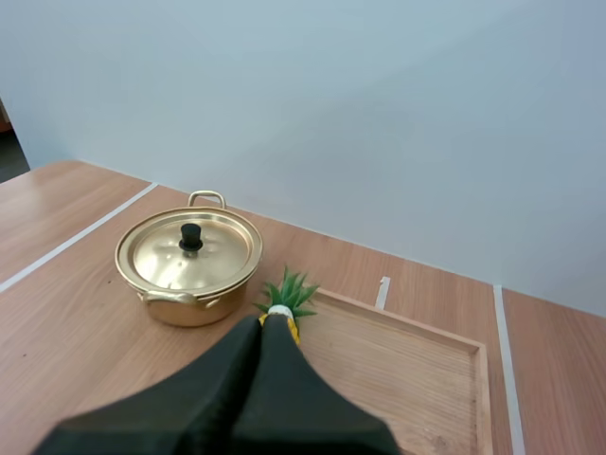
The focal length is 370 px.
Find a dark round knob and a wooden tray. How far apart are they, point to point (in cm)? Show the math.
Dark round knob: pixel (190, 242), depth ≈ 42.9 cm
Wooden tray: pixel (418, 374), depth ≈ 40.8 cm
Offset in the image plane ≈ 29.9 cm
Depth offset = 42.9 − 40.8 = 2.1 cm
Distance = √(offset in the image plane² + depth offset²) = √(29.9² + 2.1²) = 30.0 cm
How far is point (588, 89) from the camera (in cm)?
39.3
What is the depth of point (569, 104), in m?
0.41
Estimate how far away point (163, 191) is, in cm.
67.1
